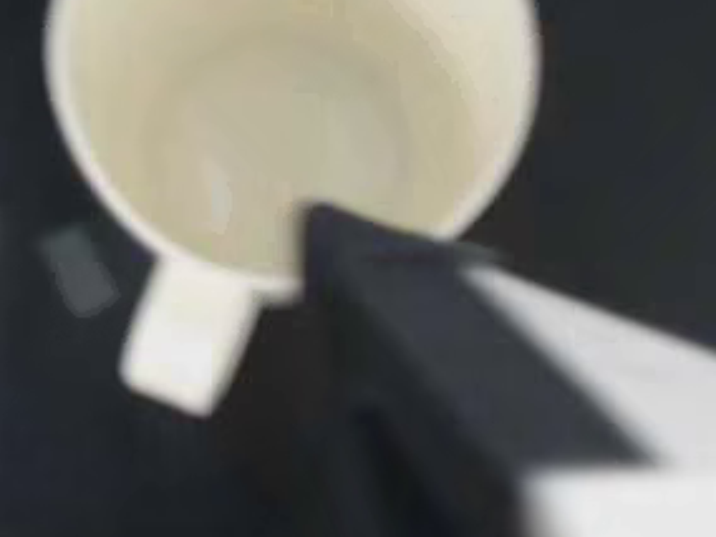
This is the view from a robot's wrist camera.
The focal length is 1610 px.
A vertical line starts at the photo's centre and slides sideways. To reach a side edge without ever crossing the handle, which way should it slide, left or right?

Right.

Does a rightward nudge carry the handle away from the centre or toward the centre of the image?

Toward the centre.

